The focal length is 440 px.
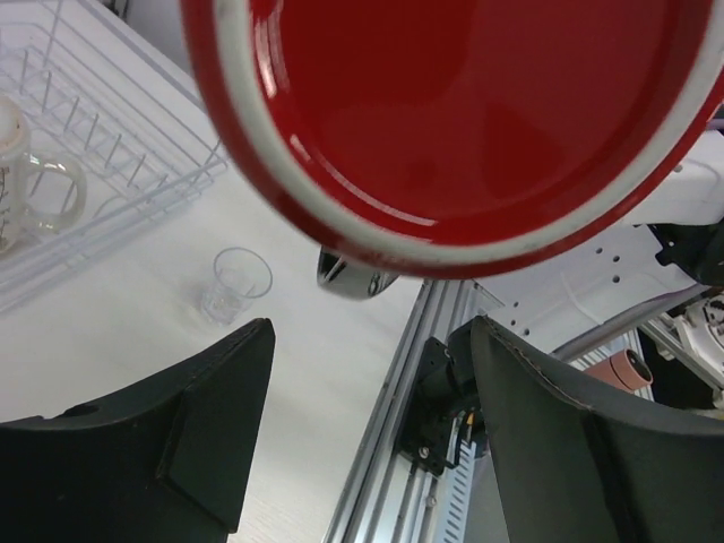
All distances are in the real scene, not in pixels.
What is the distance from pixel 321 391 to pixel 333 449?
6.6 centimetres

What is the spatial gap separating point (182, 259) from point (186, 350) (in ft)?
0.38

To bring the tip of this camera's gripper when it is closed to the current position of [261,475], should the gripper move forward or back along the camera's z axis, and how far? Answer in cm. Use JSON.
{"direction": "forward", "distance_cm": 26.7}

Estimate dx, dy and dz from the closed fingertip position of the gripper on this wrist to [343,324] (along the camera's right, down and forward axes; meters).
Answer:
(-0.034, 0.050, 0.443)

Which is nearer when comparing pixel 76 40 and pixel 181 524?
pixel 181 524

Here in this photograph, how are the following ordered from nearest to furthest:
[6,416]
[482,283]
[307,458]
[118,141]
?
[6,416], [307,458], [118,141], [482,283]

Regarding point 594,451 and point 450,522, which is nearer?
point 594,451

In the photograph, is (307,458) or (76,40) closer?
(307,458)

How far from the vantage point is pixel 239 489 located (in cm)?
11.4

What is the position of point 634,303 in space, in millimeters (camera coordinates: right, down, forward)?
(249, 29, 410)

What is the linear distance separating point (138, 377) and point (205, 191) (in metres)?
0.27

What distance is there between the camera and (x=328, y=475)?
45.5cm

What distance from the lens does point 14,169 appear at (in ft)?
1.03

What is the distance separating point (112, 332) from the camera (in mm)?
415

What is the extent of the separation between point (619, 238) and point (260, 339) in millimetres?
376

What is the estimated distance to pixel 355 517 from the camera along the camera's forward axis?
445mm

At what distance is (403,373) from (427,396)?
4.5 cm

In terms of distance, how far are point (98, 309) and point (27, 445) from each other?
17.11 inches

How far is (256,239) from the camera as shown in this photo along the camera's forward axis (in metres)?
0.59

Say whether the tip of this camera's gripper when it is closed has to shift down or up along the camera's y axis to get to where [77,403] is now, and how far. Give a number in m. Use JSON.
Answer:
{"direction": "down", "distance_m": 0.090}

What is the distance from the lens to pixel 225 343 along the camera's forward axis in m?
0.12

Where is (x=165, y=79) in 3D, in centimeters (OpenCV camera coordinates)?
(-31.4, -29.9, 68.1)

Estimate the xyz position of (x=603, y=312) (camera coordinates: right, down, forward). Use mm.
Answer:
(227, 39, 422)

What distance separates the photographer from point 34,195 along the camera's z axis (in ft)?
1.47

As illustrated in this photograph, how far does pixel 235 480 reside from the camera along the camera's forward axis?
110 millimetres

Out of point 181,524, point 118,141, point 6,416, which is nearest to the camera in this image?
point 181,524

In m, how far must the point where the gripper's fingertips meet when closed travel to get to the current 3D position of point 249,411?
0.05
